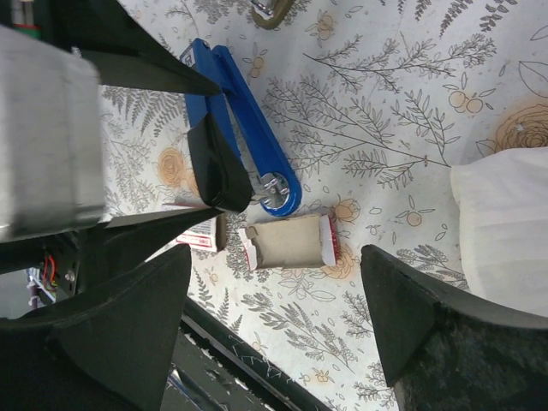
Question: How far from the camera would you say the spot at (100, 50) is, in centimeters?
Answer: 15.1

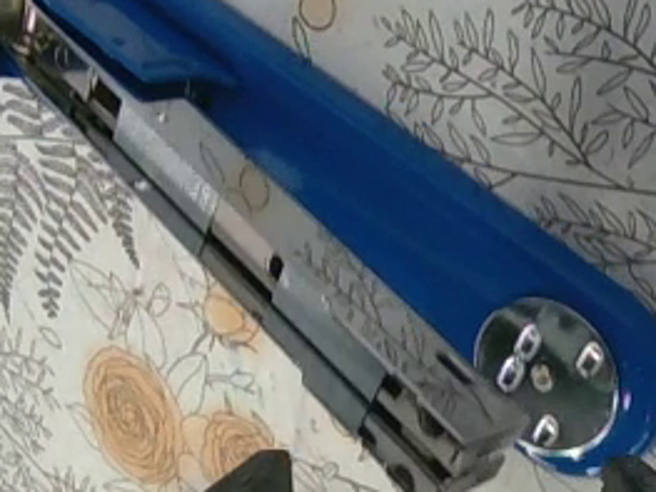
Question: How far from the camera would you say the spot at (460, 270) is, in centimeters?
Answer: 17.2

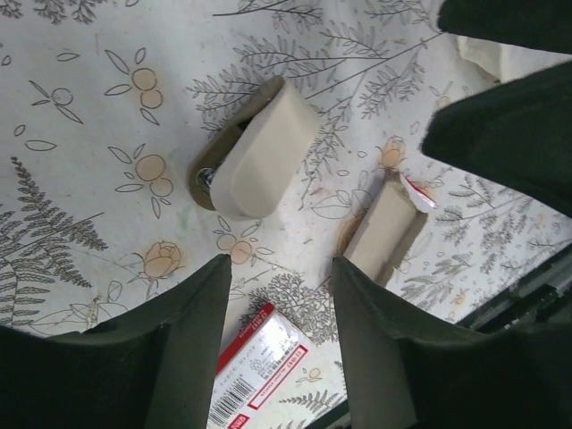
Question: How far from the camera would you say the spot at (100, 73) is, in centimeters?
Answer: 13.6

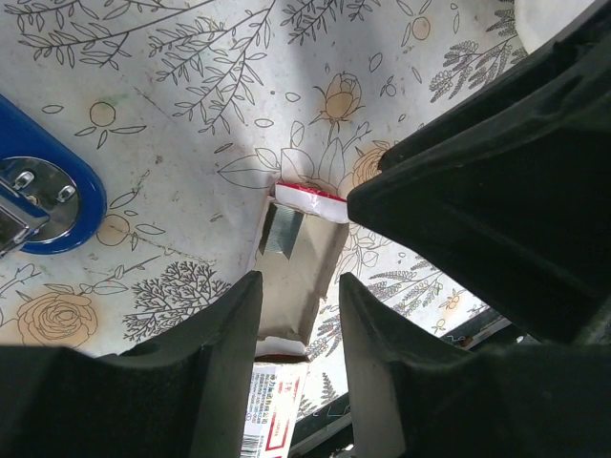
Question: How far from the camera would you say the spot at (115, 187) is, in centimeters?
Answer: 13.5

